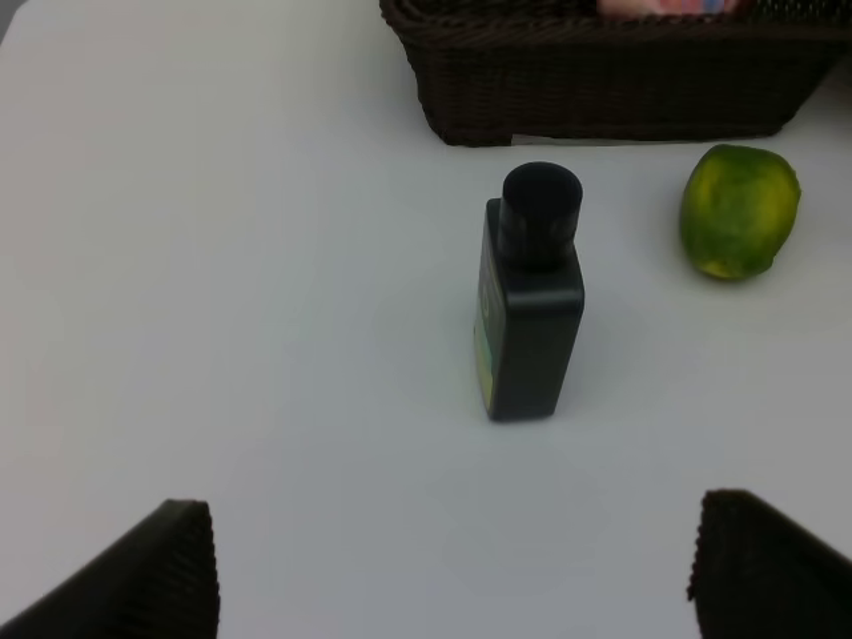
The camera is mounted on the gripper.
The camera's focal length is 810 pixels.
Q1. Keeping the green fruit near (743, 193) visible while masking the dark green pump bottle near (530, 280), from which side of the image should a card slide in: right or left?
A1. Left.

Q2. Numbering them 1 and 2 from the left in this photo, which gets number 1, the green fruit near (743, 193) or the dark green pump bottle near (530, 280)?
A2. The dark green pump bottle.

